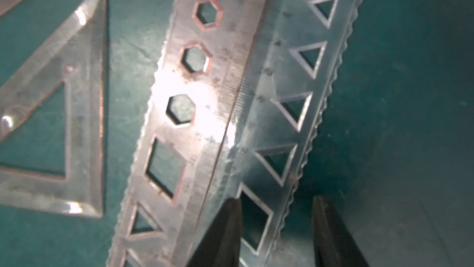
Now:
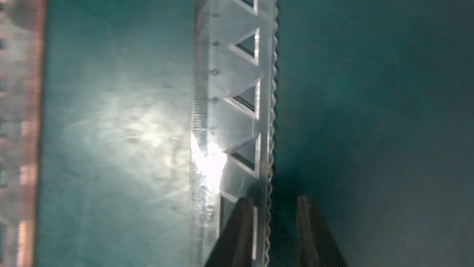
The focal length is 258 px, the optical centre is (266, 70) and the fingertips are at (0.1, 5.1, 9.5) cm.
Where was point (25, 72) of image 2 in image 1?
[245, 11]
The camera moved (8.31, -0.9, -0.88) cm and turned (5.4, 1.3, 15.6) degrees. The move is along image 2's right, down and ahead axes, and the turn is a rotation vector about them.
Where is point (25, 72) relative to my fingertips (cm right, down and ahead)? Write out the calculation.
Match in image 1: (245, 11)
Lens distortion: small
Corrected for the turn = (245, 11) rotated by (-5.4, -1.3, -15.6) degrees = (228, 44)
Parallax in x = 228 − 25 = 203 px
Pixels from centre = 228 − 266 = -38 px
Depth = (focal length × move right − pixels from centre × move ahead) ÷ parallax = (258 × 8.31 − (-38) × (-0.88)) ÷ 203 = (2143.98 − 33.44) ÷ 203 = 2110.54 ÷ 203 = 10.4 cm
Right of the camera = (x − centre x) × depth ÷ focal length = (25 − 266) × 10.4 ÷ 258 = -9.7 cm
Down from the camera = (y − centre y) × depth ÷ focal length = (72 − 70) × 10.4 ÷ 258 = 0.1 cm
From the fingertips = (right, down, depth) − fingertips = (-9.7, 0.1, 10.4) − (0.1, 5.1, 9.5) = (-9.8, -5.0, 0.9) cm
If I closed now, would that point be between the fingertips? no
